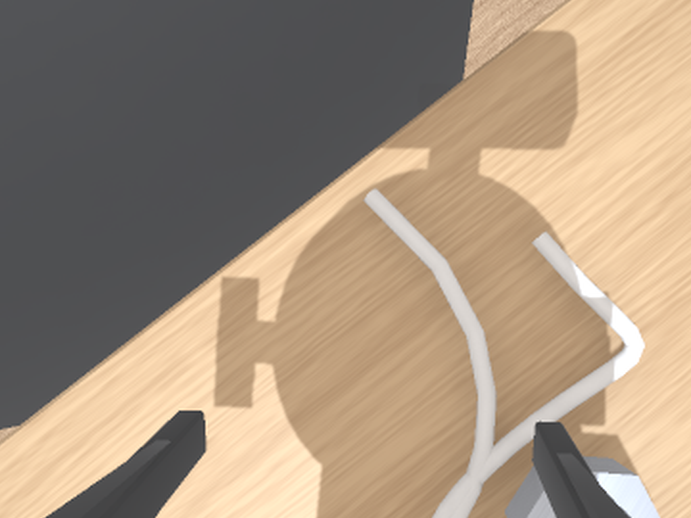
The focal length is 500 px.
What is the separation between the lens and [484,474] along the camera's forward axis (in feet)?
0.48

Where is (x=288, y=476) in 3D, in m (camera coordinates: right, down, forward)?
(-0.018, 0.072, 0.163)

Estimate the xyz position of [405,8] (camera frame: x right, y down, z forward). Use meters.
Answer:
(0.089, -0.352, 0.718)

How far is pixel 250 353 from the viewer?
17.2 cm

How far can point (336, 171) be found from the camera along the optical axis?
1043mm

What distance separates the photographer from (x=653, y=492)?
143 mm

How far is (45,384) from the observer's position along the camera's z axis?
3.322ft

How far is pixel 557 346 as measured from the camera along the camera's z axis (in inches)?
6.10

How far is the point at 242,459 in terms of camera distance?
167 millimetres

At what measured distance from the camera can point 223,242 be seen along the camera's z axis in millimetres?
985

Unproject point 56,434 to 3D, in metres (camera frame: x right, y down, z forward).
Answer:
(-0.097, 0.060, 0.179)

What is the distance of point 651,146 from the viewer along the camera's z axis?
16.0 cm
